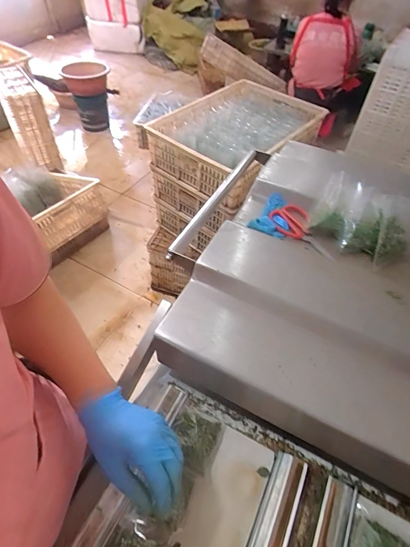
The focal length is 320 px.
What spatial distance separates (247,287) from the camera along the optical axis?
0.538 meters

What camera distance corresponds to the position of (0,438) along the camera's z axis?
254 millimetres

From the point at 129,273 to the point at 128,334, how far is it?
0.391m

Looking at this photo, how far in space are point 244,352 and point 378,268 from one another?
29.5cm

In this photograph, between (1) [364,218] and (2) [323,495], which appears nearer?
(2) [323,495]

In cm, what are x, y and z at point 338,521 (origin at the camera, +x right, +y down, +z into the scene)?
(19.2, 35.8, 46.1)

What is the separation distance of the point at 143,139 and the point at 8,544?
6.843 ft

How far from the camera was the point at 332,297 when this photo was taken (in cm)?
52.3

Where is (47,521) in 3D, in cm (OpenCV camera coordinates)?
(-16.9, 26.6, 34.2)

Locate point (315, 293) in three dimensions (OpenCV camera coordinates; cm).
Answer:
(18.2, 3.3, 52.7)

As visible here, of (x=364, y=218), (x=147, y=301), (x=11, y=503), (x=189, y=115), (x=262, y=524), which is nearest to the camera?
(x=11, y=503)

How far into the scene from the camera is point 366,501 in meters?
0.475

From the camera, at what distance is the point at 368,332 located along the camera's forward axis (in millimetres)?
481

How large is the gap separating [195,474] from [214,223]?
0.940 metres

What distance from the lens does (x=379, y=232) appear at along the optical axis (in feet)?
1.981

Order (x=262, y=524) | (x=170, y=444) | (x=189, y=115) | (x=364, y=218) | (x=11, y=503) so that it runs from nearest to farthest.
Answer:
(x=11, y=503) < (x=170, y=444) < (x=262, y=524) < (x=364, y=218) < (x=189, y=115)

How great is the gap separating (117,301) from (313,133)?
1.261 m

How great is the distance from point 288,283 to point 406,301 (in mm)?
191

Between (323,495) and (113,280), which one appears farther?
(113,280)

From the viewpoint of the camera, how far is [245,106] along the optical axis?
4.718 feet

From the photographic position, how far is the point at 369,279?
547 mm

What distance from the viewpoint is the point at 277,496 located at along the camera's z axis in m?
0.484
